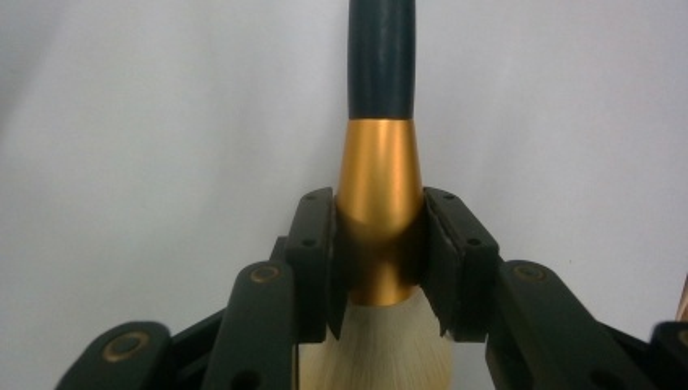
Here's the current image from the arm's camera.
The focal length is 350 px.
[request] How long is the gold ferrule at (x=380, y=231), measured along its longest visible side?
[reply] 42mm
[request] Give your best guess for how wide the gold ferrule at (x=380, y=231) is.
[reply] 20mm
